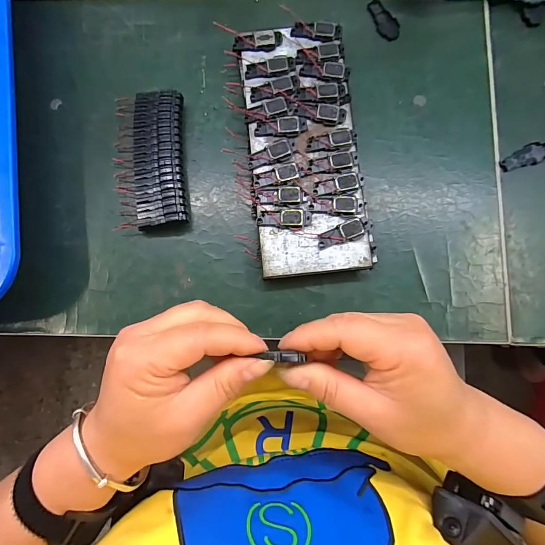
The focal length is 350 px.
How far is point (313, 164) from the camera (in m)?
0.259
